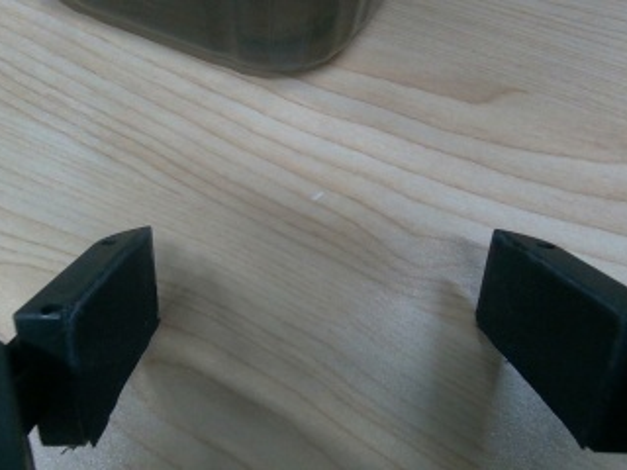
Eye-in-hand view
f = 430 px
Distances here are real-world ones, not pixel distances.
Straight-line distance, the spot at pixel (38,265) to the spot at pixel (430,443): 10.2 centimetres.
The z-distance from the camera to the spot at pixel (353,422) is 9.2 centimetres.
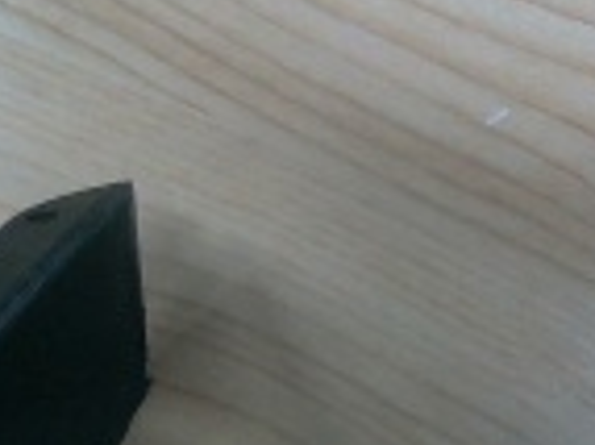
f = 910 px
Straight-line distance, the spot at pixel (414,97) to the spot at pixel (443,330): 3.2 centimetres.
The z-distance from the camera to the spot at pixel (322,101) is 11.9 centimetres.
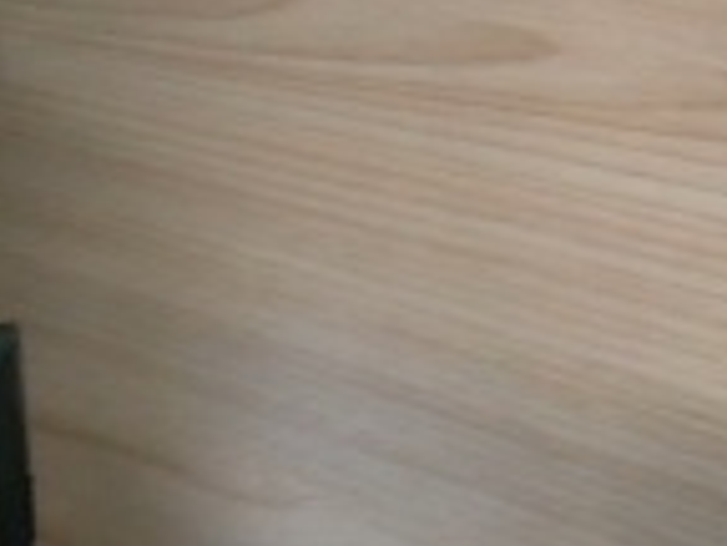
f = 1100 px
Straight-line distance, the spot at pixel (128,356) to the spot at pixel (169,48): 6.8 centimetres.
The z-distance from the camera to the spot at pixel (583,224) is 16.5 centimetres.
